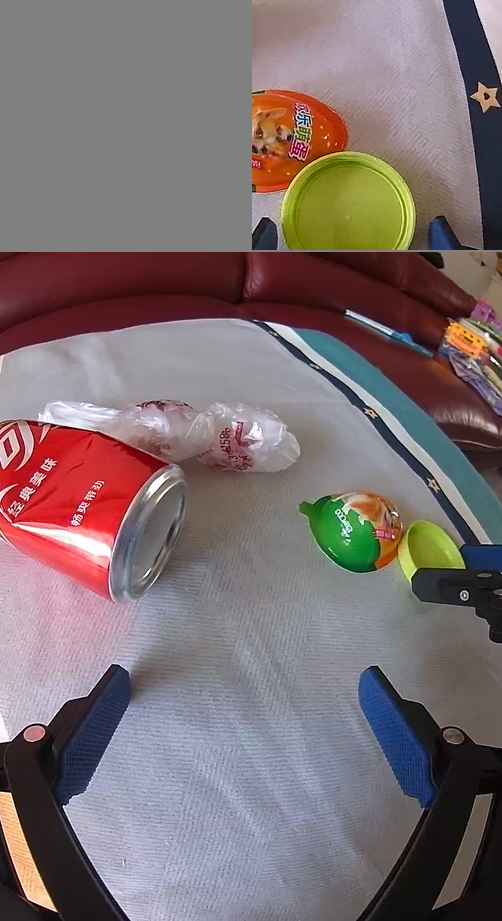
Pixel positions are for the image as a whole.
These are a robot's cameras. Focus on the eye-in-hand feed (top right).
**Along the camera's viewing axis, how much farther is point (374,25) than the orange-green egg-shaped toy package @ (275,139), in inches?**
1.7

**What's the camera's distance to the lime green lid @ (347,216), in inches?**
4.7

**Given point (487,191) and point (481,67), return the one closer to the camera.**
point (487,191)

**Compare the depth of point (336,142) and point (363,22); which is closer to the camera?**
point (336,142)

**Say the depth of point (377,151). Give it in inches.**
5.2

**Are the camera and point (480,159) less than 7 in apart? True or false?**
true

